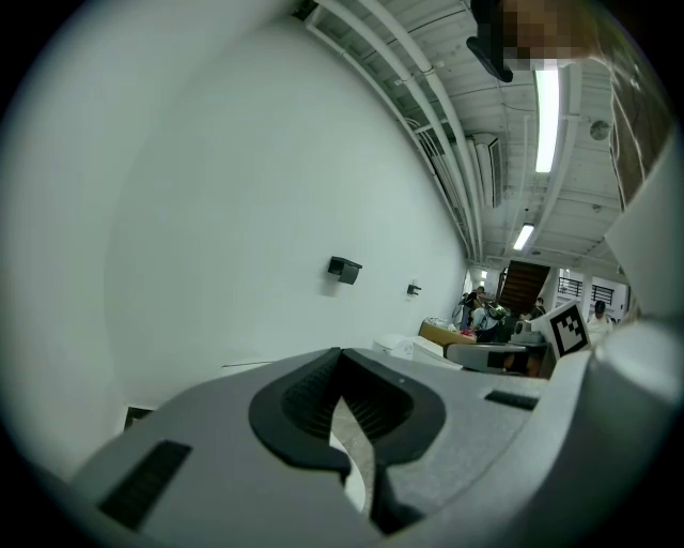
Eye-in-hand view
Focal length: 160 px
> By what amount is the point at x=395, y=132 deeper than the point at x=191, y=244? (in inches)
27.2 inches
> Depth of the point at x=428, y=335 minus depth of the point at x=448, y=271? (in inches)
-24.4 inches
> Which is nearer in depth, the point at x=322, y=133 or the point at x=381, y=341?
the point at x=322, y=133
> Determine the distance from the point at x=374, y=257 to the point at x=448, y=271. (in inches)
91.4 inches
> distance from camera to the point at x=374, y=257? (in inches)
48.2 inches
